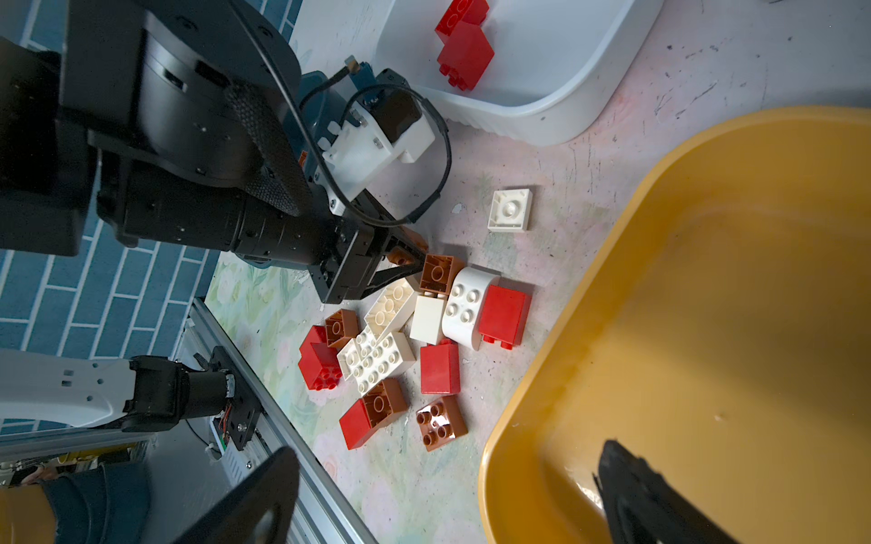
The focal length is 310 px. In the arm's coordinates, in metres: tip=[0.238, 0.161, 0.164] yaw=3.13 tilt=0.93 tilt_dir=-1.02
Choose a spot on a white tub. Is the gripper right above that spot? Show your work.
White tub: pixel (567, 46)
Spot straight below the gripper: (563, 413)
Gap right in the picture ≈ 0.036 m
Gap up in the picture ≈ 0.276 m
Picture right, in the arm's axes = (cos(yaw), sin(yaw)) = (cos(3.13), sin(3.13)) = (-1.000, 0.012)
Picture up, in the arm's axes = (-sin(yaw), cos(yaw)) = (-0.012, -1.000)
Move = gap right · picture right + gap up · picture up = 0.036 · (-1.000, 0.012) + 0.276 · (-0.012, -1.000) = (-0.039, -0.276) m
New position = tip + move = (0.238, 0.161) + (-0.039, -0.276) = (0.199, -0.115) m
Distance to move = √((-0.039)² + (-0.276)²) = 0.279 m
Lined up (within 0.02 m)? 0.279 ≥ 0.02, so no
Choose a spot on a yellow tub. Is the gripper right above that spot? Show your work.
Yellow tub: pixel (703, 357)
Spot straight below the gripper: (563, 413)
Gap right in the picture ≈ 0.082 m
Gap up in the picture ≈ 0.032 m
Picture right, in the arm's axes = (cos(yaw), sin(yaw)) = (cos(3.13), sin(3.13)) = (-1.000, 0.012)
Picture up, in the arm's axes = (-sin(yaw), cos(yaw)) = (-0.012, -1.000)
Move = gap right · picture right + gap up · picture up = 0.082 · (-1.000, 0.012) + 0.032 · (-0.012, -1.000) = (-0.082, -0.031) m
New position = tip + move = (0.238, 0.161) + (-0.082, -0.031) = (0.156, 0.130) m
Distance to move = √((-0.082)² + (-0.031)²) = 0.088 m
Lined up (within 0.02 m)? 0.088 ≥ 0.02, so no
